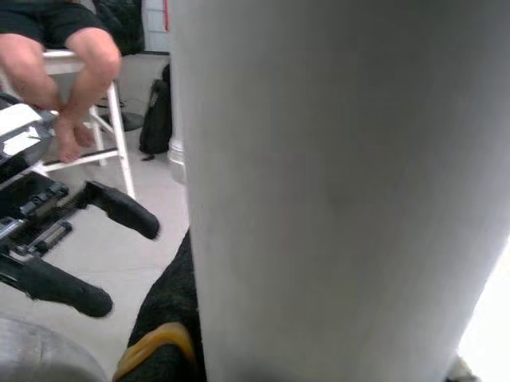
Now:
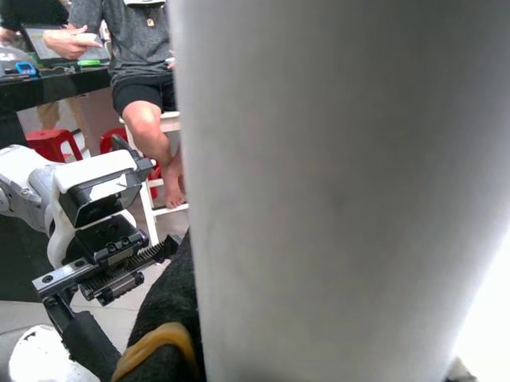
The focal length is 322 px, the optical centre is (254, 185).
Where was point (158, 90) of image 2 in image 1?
[35, 21]
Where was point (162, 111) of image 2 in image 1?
[44, 49]
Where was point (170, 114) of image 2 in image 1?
[56, 53]
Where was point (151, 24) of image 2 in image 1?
out of view
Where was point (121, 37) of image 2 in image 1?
out of view
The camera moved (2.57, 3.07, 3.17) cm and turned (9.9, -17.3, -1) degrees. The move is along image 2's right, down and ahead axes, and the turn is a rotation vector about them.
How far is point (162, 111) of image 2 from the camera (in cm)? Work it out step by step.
In image 1: (44, 49)
Lens distortion: small
Corrected for the turn = (44, 49) rotated by (-9.9, 17.3, 1) degrees = (171, 121)
Disparity in y = 121 - 111 = 10 px
Pixels from centre = 121 - 185 = -64 px
Depth = (focal length * move down - pixels from centre * move ahead) / disparity = (322 * 3.07 - (-64) * 3.17) / 10 = (988.54 - (-202.88)) / 10 = 1191.42 / 10 = 119.1 cm
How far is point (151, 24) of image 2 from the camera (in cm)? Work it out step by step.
In image 1: out of view, so can't triangulate
Depth by eye: about 118.3 cm
